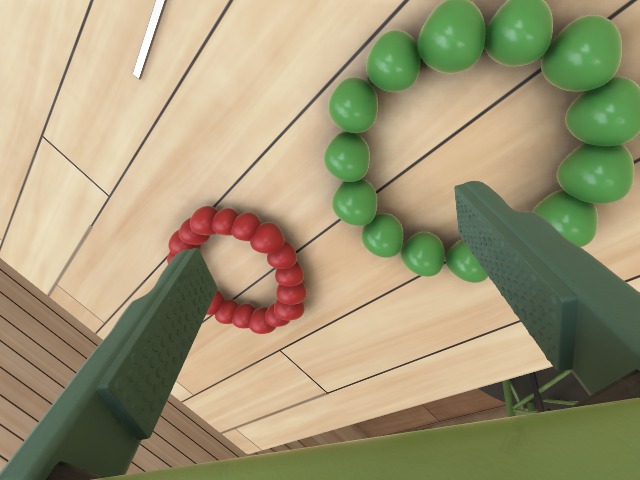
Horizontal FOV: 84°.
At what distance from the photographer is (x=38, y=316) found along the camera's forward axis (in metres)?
1.123

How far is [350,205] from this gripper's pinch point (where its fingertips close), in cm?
13.5

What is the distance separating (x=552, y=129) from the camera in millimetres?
244

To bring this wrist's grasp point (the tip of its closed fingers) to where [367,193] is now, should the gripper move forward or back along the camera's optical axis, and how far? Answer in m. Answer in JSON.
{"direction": "forward", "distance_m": 0.135}

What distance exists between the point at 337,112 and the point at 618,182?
178mm

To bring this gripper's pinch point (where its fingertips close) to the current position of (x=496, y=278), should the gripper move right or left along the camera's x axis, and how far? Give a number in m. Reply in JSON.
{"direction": "right", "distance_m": 0.051}

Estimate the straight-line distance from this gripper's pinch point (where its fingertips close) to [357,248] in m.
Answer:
0.197

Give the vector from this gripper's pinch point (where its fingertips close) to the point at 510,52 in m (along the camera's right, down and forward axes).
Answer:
(0.106, -0.107, 0.056)

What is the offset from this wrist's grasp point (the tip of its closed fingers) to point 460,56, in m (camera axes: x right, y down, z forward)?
(0.079, -0.107, 0.060)

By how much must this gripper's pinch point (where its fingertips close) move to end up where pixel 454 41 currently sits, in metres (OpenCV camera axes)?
(0.073, -0.113, 0.055)

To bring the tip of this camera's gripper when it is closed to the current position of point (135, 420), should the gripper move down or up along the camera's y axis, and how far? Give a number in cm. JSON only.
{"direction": "down", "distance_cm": 4.7}

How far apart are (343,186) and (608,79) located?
172 millimetres

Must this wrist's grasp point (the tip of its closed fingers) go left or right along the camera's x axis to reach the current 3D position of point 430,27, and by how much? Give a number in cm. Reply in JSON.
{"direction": "right", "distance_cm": 6.1}

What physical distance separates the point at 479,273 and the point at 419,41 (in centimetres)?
17.2

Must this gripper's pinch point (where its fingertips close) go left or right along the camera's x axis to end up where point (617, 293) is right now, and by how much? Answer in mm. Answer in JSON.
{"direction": "right", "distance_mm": 55}

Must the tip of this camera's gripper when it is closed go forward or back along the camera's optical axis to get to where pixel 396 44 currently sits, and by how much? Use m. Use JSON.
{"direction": "forward", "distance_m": 0.073}

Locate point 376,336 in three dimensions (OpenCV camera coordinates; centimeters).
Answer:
(6.2, 10.7, 39.4)

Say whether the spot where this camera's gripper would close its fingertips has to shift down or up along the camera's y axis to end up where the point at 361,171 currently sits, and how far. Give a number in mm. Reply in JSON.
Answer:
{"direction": "up", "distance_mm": 52}

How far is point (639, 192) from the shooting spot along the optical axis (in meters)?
0.248

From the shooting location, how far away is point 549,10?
0.196 metres
